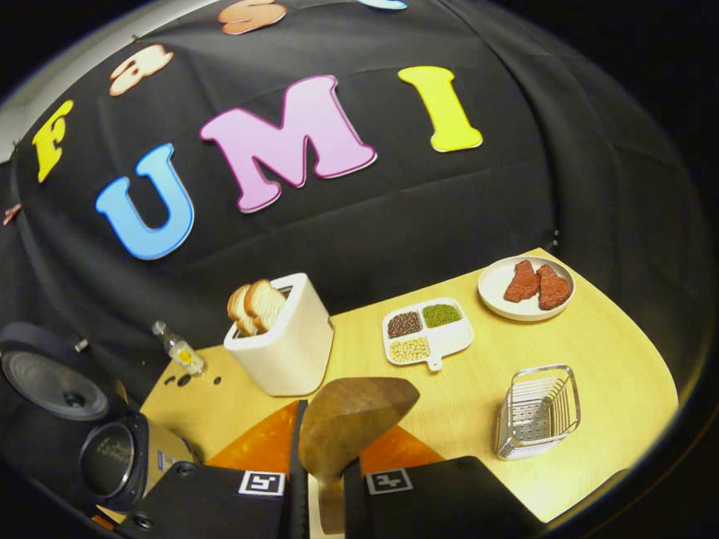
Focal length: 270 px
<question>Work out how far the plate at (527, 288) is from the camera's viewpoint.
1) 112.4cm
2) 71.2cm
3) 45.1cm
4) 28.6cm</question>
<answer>3</answer>
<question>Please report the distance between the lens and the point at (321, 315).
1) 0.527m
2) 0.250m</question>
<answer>1</answer>
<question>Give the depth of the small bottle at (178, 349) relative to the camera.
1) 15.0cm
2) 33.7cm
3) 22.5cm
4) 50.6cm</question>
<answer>4</answer>
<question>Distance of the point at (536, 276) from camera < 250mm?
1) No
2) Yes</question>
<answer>1</answer>
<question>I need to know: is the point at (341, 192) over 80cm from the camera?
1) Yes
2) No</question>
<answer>2</answer>
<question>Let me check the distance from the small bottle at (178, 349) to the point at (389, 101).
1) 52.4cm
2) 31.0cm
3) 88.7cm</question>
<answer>3</answer>
